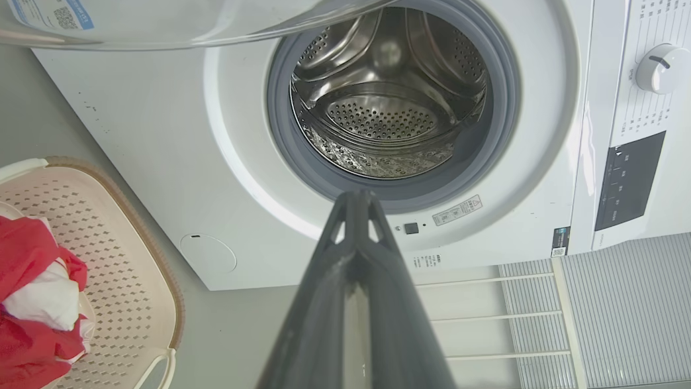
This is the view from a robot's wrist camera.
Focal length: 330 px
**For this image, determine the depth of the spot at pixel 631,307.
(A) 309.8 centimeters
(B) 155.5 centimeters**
(B)

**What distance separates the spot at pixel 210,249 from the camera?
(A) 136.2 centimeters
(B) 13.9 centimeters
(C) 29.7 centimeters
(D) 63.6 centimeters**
(D)

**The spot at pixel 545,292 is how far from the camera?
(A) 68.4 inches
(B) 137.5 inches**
(A)

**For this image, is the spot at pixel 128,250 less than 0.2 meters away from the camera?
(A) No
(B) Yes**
(A)

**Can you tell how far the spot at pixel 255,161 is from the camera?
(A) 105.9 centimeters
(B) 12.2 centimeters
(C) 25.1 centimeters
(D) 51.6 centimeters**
(D)

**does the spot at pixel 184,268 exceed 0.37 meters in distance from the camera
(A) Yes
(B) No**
(A)

